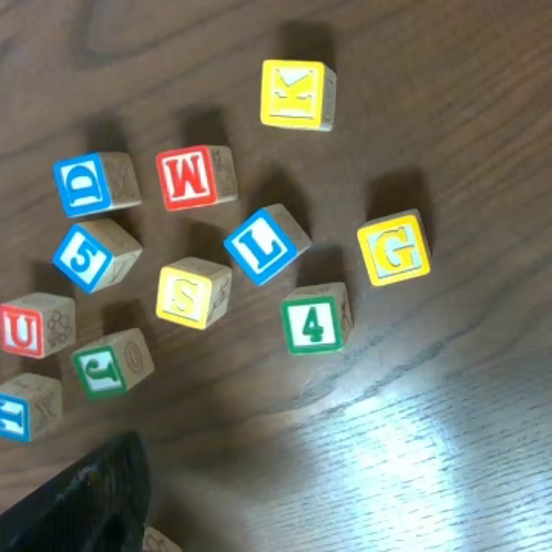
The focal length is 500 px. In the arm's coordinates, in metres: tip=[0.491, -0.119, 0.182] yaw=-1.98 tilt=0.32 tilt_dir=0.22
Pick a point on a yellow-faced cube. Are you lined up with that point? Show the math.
Yellow-faced cube: pixel (193, 282)
Spot straight below the gripper: (404, 280)
Gap right in the image ≈ -0.110 m
Gap up in the image ≈ 0.000 m
Image right, in the arm's axes = (cos(yaw), sin(yaw)) = (cos(-1.98), sin(-1.98)) = (-0.398, -0.917)
Image up, in the arm's axes = (-sin(yaw), cos(yaw)) = (0.917, -0.398)
Move = gap right * image right + gap up * image up = -0.110 * (-0.398, -0.917) + 0.000 * (0.917, -0.398) = (0.044, 0.101) m
New position = tip + move = (0.491, -0.119) + (0.044, 0.101) = (0.535, -0.018) m
Distance to move = sqrt(0.044^2 + 0.101^2) = 0.110 m
Lined up (within 0.02 m)? 0.110 >= 0.02, so no
